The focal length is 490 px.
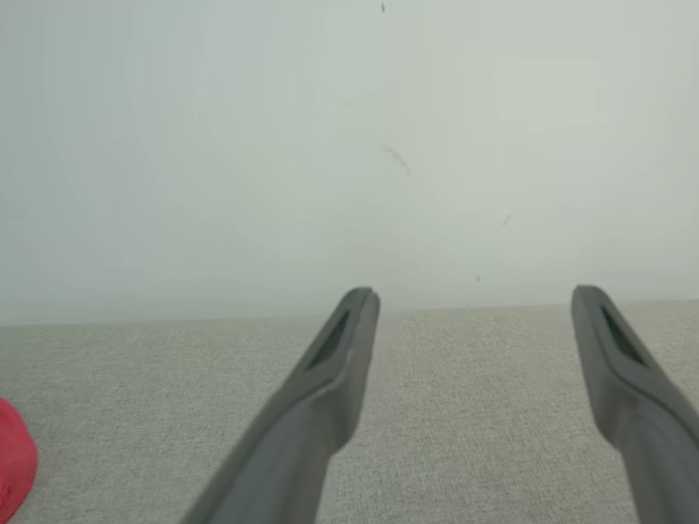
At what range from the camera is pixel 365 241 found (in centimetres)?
64.0

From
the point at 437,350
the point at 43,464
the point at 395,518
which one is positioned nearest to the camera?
the point at 395,518

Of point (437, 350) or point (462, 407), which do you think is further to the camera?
point (437, 350)

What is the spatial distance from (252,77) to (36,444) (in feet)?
1.30

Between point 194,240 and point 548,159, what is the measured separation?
0.45 meters

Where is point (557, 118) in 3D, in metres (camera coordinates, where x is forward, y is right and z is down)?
(0.581, 0.261, -0.183)

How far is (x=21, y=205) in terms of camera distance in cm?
59.5

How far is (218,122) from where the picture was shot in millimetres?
566

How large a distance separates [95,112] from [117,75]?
0.149ft

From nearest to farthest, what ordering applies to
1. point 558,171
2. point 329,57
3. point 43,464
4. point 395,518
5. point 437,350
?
point 395,518
point 43,464
point 437,350
point 329,57
point 558,171

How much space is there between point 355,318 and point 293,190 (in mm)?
521

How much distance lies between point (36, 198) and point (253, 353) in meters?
0.38

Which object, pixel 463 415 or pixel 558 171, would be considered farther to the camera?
pixel 558 171

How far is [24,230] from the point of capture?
1.992 feet

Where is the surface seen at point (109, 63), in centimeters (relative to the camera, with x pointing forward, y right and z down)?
(53.5, -23.8, -20.0)

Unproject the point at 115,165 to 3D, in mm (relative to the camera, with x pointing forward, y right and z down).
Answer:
(581, -247, -104)

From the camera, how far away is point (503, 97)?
1.857ft

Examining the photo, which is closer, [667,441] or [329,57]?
[667,441]

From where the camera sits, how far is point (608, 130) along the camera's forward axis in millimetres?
591

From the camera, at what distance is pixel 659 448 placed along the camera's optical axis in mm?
61

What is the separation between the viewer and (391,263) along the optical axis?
0.66m

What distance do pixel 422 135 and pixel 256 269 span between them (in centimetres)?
26.3

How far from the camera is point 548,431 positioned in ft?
0.88
